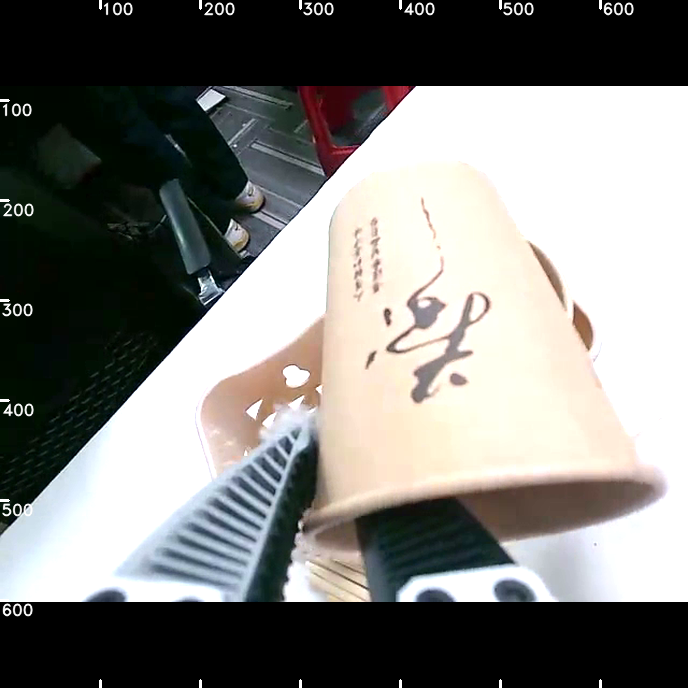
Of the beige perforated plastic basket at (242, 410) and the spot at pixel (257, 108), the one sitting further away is the spot at pixel (257, 108).
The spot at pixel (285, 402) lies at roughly 23.5 cm from the camera.
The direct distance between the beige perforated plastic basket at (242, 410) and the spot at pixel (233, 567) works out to 14.2 cm.
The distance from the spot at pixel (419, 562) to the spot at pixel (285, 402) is 15.6 cm.
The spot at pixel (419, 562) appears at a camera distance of 8.5 cm.
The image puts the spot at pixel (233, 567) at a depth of 8.4 cm.
